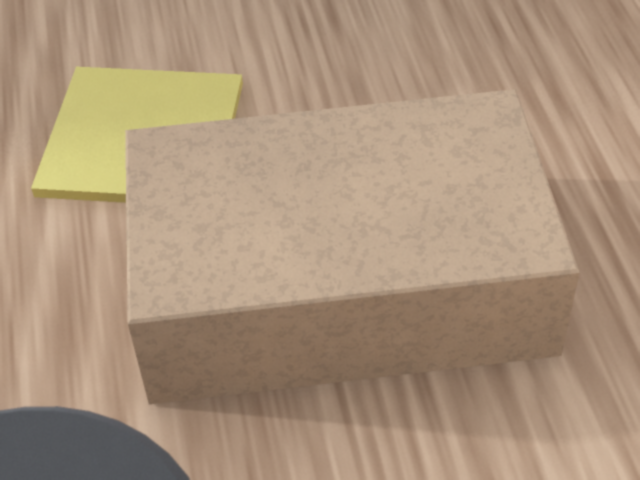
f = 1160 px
Can you tell how far the box at pixel column 342, row 246 is from the camera in meters? Return JSON.
Answer:
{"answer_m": 0.301}
Can you tell how far the point at column 362, row 99 is from the camera in meters? Return JSON.
Answer:
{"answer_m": 0.394}
Can you tell how far the point at column 24, row 448 is from the camera in meters? Return JSON.
Answer:
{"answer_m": 0.171}
Can you tell how far the point at column 428, row 198 is from the camera in meters? Return JSON.
Answer:
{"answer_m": 0.311}
Can you tell how far the tile at pixel column 114, row 108 is from the camera in meters? Return JSON.
Answer:
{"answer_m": 0.389}
Can you tell how far the point at column 516, row 329 is from the camera in meters? Return JSON.
Answer:
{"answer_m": 0.309}
Tell me by how much the point at column 199, row 85 is farther from the camera than the point at column 406, row 288. (in meters) Return JSON.
Answer:
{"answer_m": 0.103}
